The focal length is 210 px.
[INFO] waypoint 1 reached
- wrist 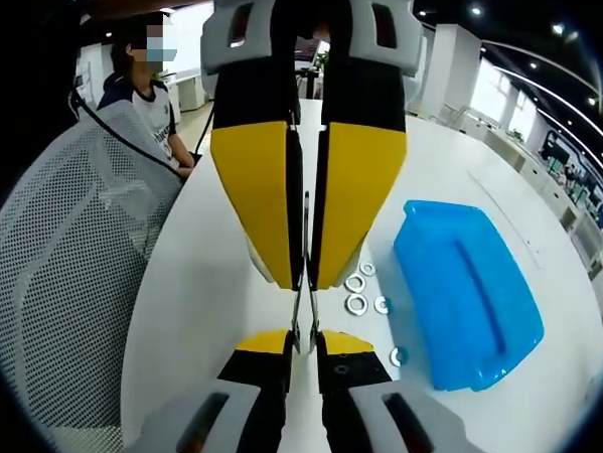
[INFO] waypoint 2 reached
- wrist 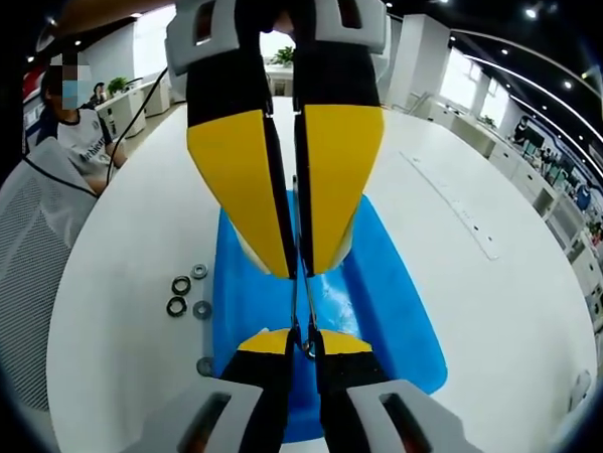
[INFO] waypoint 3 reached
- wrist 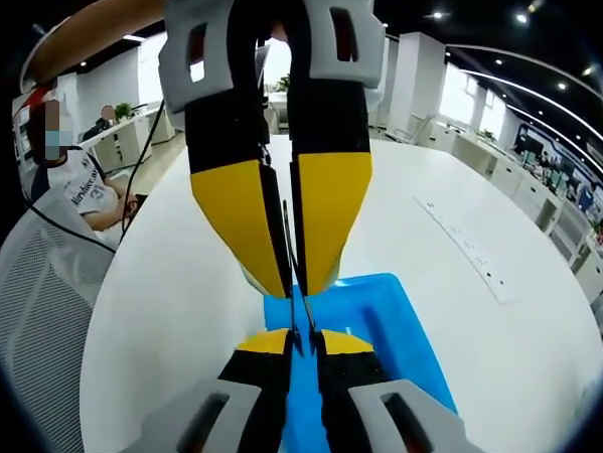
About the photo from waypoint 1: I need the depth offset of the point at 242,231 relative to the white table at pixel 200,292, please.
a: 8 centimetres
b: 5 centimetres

b

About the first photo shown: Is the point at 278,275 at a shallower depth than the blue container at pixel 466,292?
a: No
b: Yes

b

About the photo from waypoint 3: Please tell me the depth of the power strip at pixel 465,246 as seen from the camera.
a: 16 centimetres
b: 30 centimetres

b

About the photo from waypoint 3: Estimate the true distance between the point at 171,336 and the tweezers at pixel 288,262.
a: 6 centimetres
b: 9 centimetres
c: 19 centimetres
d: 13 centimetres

c

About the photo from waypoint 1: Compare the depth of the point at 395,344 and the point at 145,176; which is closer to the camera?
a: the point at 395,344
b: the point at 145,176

a

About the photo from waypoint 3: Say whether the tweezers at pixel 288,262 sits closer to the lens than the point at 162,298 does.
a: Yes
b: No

a

